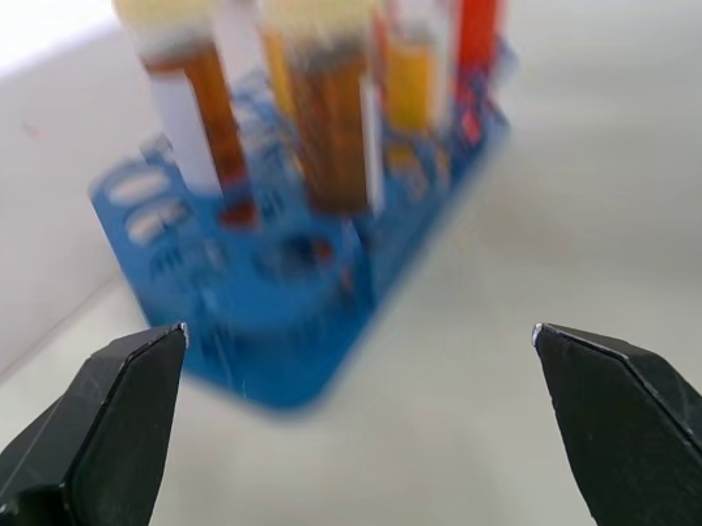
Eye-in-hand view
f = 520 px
(1) How far off is the white label seen at column 177, row 101 from whoever took this picture? Reply in plain English.
Solution: It's roughly 18.8 cm from the lens.
(2) How long is the white label seen at column 177, row 101? Reply in plain English.
Solution: 4.7 cm.
